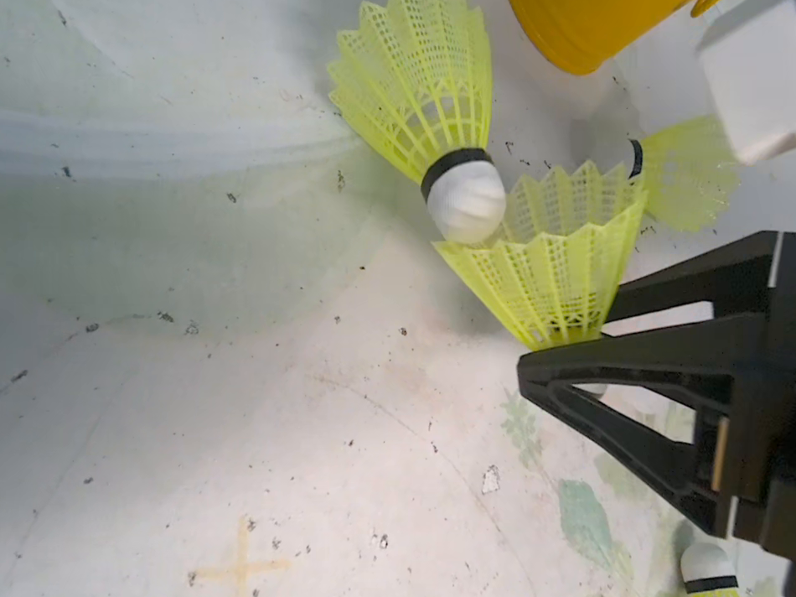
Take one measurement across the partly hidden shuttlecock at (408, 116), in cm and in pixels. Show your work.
True size ~ 5.6 cm
Edge pixels: (347, 123), (491, 107)
Size in pixels = sqrt((491 - 347)**2 + (123 - 107)**2) = 145 px
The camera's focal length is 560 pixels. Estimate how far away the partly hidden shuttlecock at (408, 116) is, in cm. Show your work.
Depth = focal length * true size / size in pixels = 560 * 5.6 / 145 = 21.6 cm
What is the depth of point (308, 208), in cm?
21.6
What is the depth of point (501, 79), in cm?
29.3
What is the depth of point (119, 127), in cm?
18.1
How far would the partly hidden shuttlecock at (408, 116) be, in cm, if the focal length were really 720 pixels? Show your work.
Depth = focal length * true size / size in pixels = 720 * 5.6 / 145 = 27.8 cm
